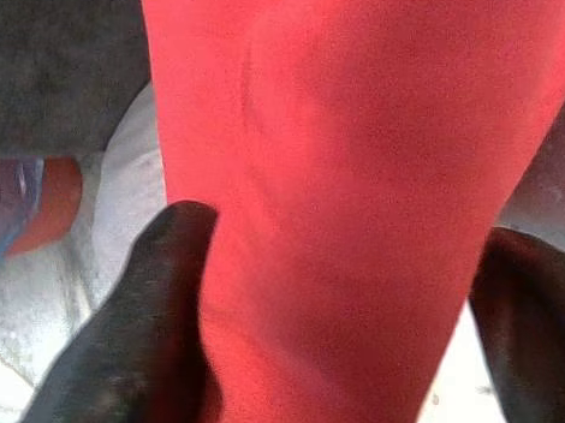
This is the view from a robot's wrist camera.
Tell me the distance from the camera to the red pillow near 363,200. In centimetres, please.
5.5
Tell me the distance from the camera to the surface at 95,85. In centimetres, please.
41.7
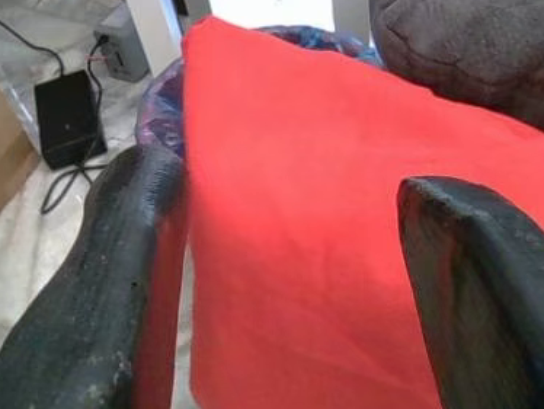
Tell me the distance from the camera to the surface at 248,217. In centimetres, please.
22.2
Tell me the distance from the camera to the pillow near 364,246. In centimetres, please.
20.2
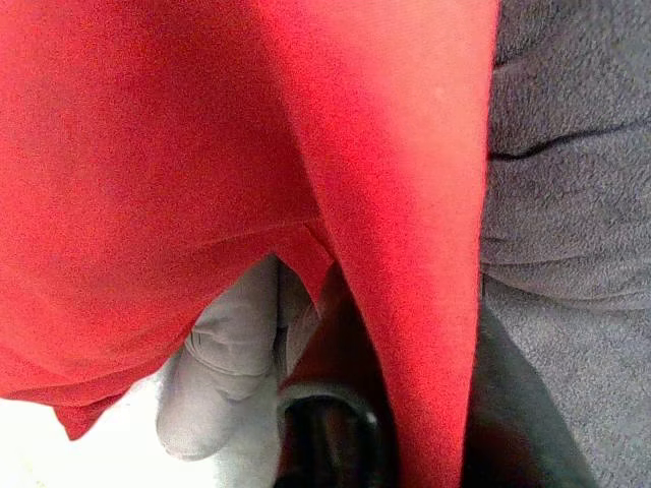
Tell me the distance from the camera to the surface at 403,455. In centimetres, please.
5.6
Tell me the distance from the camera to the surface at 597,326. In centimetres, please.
11.5
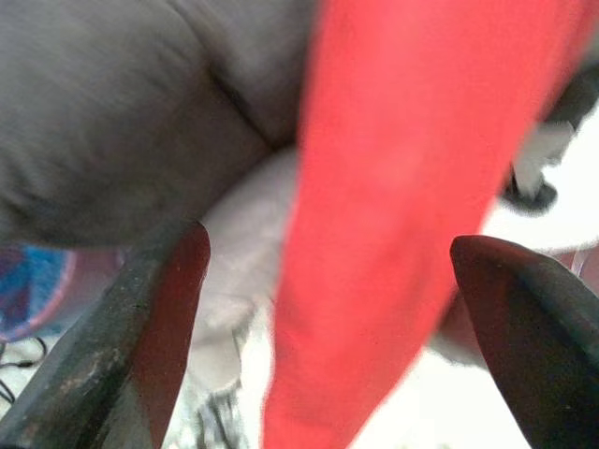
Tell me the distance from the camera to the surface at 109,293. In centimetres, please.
6.4
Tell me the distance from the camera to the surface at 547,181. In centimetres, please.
66.0
